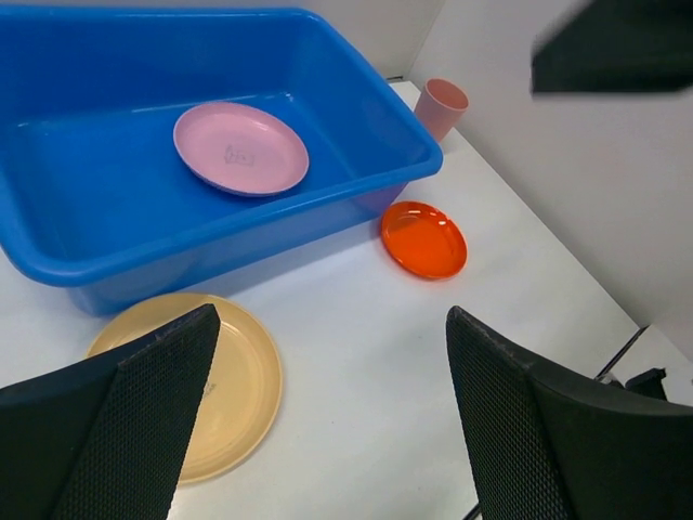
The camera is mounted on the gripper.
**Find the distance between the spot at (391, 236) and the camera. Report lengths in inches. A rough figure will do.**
26 in

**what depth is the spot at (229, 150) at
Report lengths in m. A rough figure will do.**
0.63 m

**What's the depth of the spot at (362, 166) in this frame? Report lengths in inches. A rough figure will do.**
28 in

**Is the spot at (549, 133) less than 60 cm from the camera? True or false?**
false

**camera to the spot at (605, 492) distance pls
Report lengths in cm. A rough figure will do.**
6 cm

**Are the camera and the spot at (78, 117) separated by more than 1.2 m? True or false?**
false

